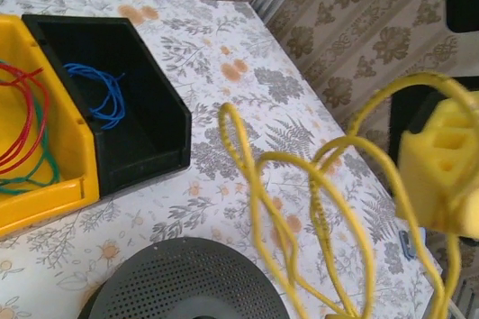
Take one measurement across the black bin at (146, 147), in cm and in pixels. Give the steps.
Physical span: about 18.2 cm
Opposite edges: (85, 17), (155, 177)
Span in the image = sqrt((155 - 85)^2 + (177 - 17)^2) = 175 px
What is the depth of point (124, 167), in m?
0.352
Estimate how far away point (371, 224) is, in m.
0.637
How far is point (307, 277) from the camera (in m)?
0.487
